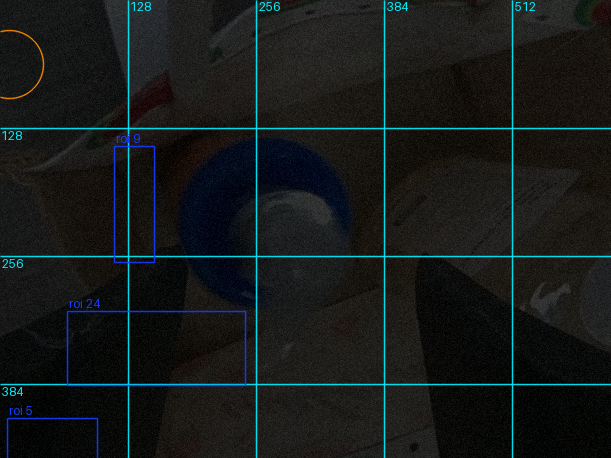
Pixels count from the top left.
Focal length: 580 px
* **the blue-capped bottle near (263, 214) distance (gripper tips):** 2.6 centimetres.
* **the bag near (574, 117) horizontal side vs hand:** Right.
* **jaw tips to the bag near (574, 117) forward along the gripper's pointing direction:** 10.1 centimetres.
